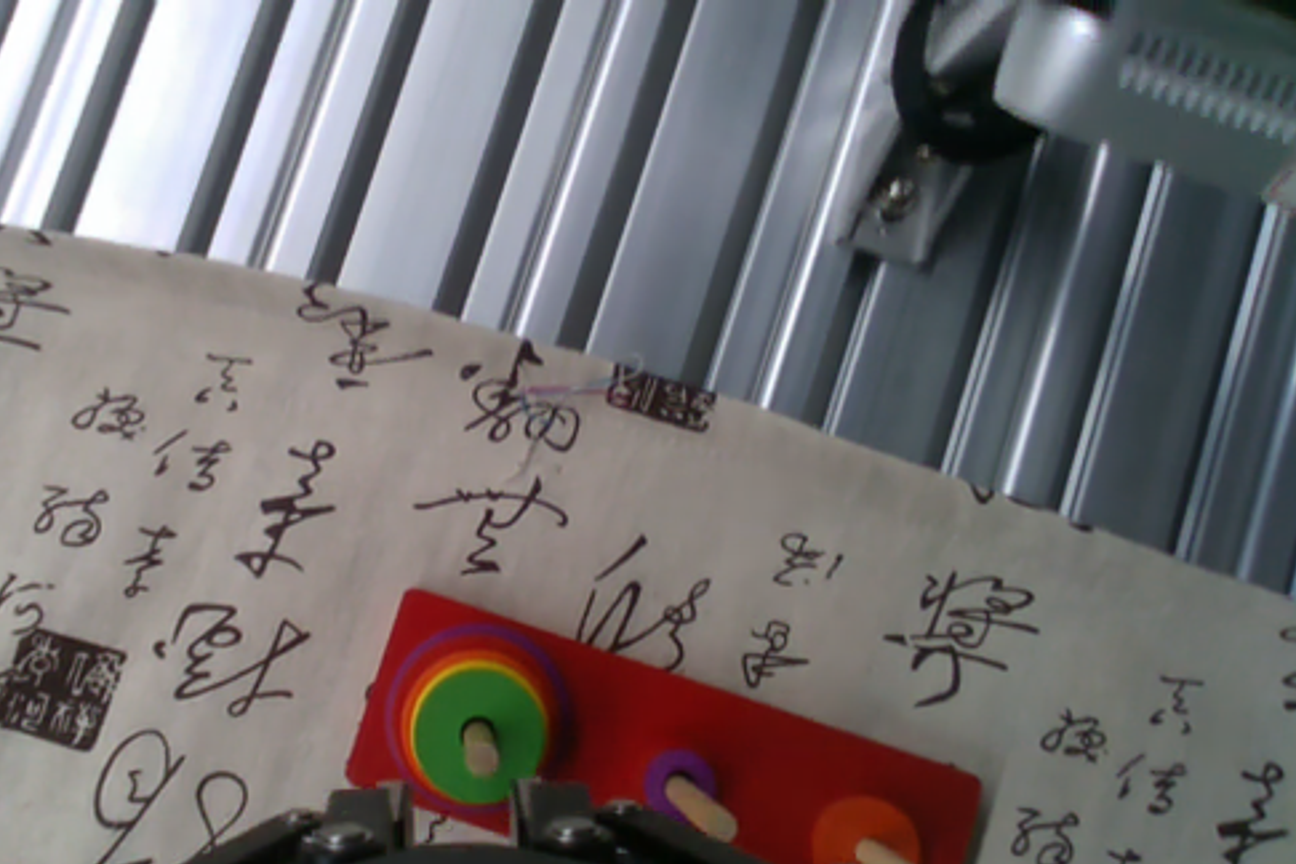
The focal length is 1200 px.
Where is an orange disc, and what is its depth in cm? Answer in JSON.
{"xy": [860, 817], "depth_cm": 34.5}
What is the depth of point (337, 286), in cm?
34.2
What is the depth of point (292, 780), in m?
0.357
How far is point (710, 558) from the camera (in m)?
0.368
